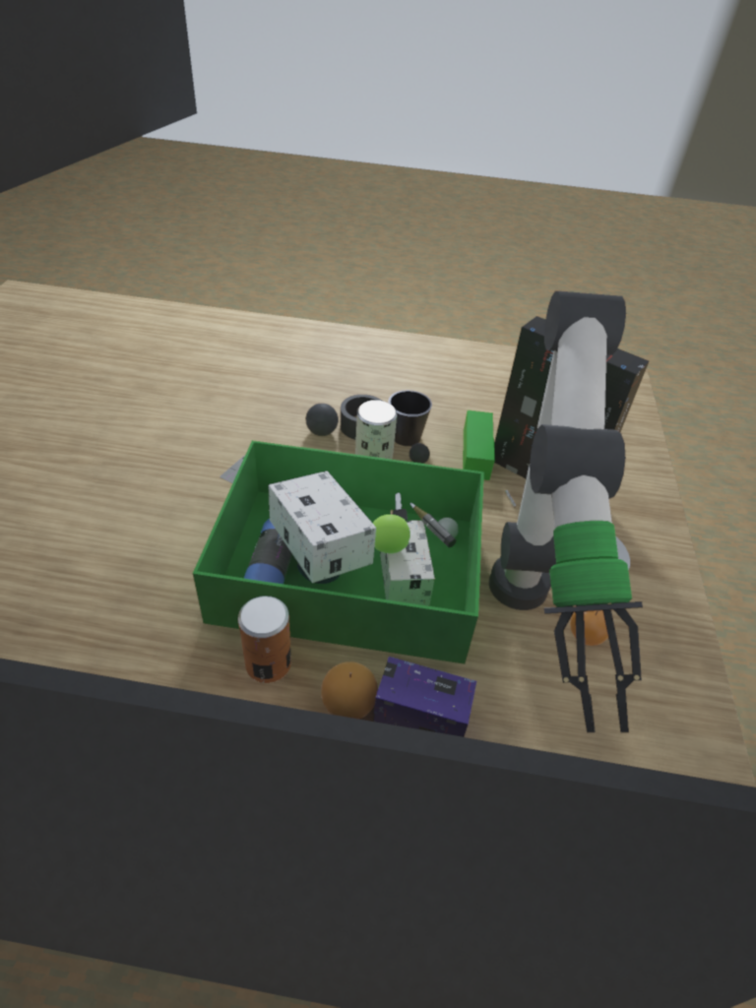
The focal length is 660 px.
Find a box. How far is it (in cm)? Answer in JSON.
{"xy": [423, 698], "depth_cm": 85.0}
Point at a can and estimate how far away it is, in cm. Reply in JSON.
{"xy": [375, 429], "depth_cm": 121.1}
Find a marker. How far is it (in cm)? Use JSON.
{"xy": [435, 527], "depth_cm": 104.7}
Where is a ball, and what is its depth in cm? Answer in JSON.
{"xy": [419, 453], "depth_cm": 126.5}
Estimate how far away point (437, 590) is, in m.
1.071
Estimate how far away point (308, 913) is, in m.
0.864
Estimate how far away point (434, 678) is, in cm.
87.1
